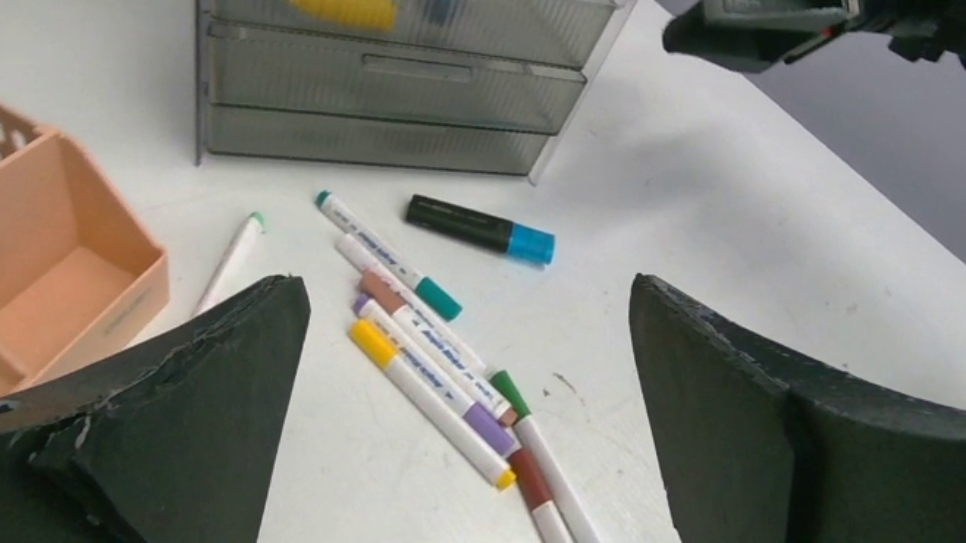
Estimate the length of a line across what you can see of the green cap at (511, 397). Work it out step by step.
True size ~ 2.9 cm
Edges: (497, 373), (523, 418)
Size in pixels = sqrt((523 - 497)**2 + (418 - 373)**2) = 52 px
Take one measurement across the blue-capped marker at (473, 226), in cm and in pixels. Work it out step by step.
True size ~ 10.6 cm
Edges: (408, 205), (553, 252)
Size in pixels = sqrt((553 - 408)**2 + (252 - 205)**2) = 152 px
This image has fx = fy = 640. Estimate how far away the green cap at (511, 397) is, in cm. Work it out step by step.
Depth = focal length * true size / size in pixels = 640 * 2.9 / 52 = 35.7 cm
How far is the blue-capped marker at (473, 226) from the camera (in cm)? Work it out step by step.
Depth = focal length * true size / size in pixels = 640 * 10.6 / 152 = 44.6 cm
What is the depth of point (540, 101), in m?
0.446
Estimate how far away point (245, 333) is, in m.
0.111
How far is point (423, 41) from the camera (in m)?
0.393
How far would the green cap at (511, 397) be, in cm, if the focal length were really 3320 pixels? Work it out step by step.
Depth = focal length * true size / size in pixels = 3320 * 2.9 / 52 = 185.2 cm
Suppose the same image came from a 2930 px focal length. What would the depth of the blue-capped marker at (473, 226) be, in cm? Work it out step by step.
Depth = focal length * true size / size in pixels = 2930 * 10.6 / 152 = 204.3 cm
